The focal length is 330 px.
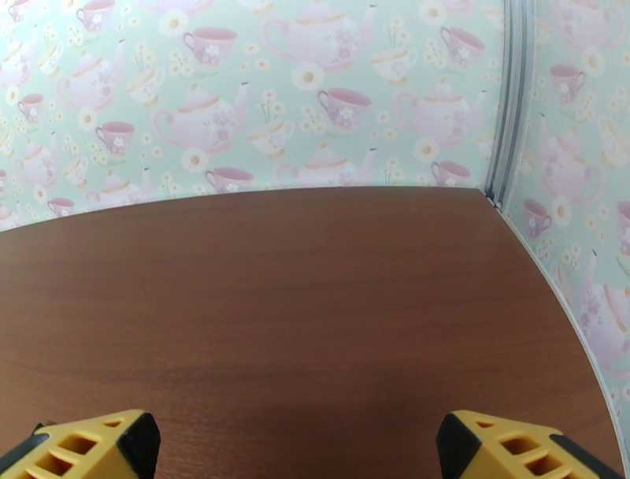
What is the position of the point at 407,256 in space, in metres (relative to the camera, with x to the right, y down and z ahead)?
(0.096, -0.008, 0.308)

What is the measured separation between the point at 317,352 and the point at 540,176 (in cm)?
37.7

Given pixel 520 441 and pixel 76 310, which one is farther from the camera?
pixel 76 310

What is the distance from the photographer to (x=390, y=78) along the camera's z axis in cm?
36.3

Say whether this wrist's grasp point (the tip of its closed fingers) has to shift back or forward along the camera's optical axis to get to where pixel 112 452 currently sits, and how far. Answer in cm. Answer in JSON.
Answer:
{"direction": "back", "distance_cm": 2.9}

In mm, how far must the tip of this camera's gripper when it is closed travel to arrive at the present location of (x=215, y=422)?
129

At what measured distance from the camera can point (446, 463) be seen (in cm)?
8.2

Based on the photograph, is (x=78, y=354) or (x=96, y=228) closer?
(x=78, y=354)

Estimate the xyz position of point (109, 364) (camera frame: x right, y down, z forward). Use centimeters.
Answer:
(-15.9, 8.0, 22.2)

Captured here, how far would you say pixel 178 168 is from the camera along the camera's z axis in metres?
0.434

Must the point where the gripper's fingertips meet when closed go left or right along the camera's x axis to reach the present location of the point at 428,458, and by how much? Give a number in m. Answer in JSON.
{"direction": "right", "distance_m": 0.071}

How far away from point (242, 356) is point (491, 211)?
340 mm

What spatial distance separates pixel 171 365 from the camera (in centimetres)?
22.4

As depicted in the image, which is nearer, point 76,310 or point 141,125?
point 76,310

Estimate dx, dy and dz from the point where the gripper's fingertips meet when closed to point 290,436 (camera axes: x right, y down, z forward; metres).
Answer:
(-0.012, 0.056, 0.094)

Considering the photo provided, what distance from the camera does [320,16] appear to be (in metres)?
0.309

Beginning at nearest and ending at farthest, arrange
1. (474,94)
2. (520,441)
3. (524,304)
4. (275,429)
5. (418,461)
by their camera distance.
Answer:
1. (520,441)
2. (418,461)
3. (275,429)
4. (524,304)
5. (474,94)

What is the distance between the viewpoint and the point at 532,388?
0.189 m

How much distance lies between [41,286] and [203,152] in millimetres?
281

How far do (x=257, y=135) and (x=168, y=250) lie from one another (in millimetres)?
193

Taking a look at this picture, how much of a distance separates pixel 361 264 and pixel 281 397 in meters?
0.146

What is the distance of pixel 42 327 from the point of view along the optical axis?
0.249 metres

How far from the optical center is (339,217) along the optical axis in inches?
14.23

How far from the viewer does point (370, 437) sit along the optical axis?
180 millimetres

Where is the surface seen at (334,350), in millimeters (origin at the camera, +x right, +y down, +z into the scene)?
(20, 61, 233)

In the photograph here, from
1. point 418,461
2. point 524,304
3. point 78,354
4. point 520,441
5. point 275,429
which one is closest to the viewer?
point 520,441

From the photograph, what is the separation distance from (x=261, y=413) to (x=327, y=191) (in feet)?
0.937
